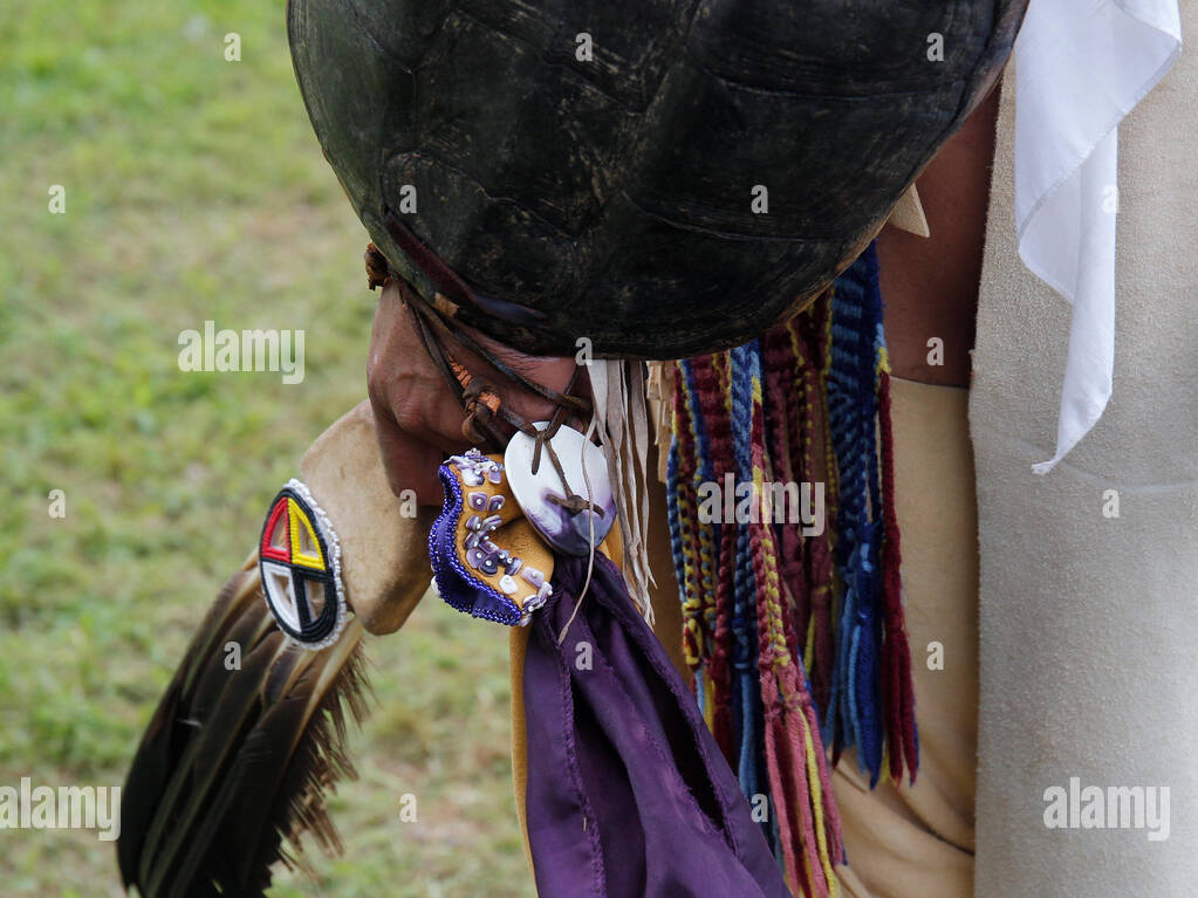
From the camera, how far is the purple silk scarf? Use centimetres. Leave out the unit. Answer: 110.9
How far is the round shell disc @ [554, 492] to the purple silk scarf @ [648, 830]? Use centimetres. Leave out the unit. Answer: 16.1
Checking: how far is the spot at [559, 422] from the spot at [798, 457]? Use centimetres. Leave out the unit. Answer: 21.3
the camera and the spot at [597, 834] less than 200 cm apart? Answer: Yep.
What is the distance between the camera and the round shell disc? Use centimetres. Leave out the unit. Answer: 108.9
